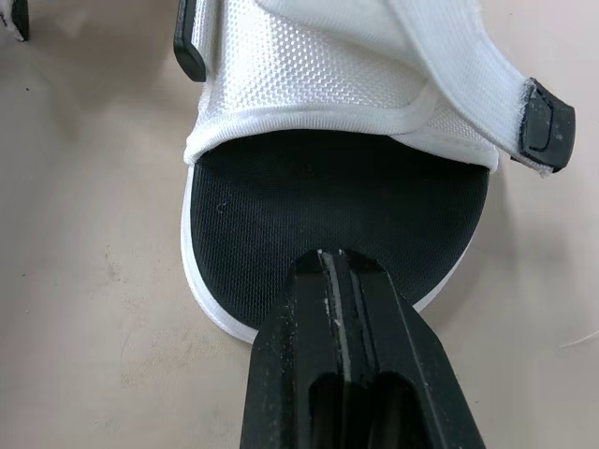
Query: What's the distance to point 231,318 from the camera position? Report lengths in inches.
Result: 3.7
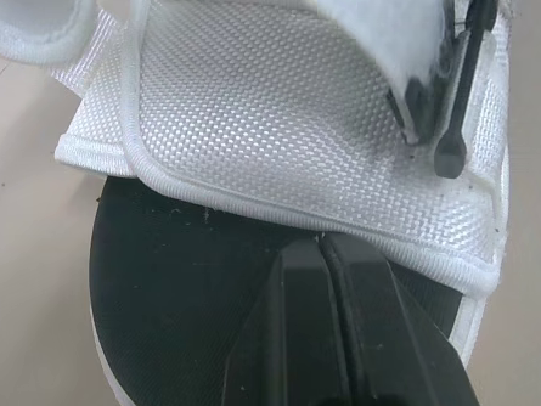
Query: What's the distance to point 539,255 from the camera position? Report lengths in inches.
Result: 3.9
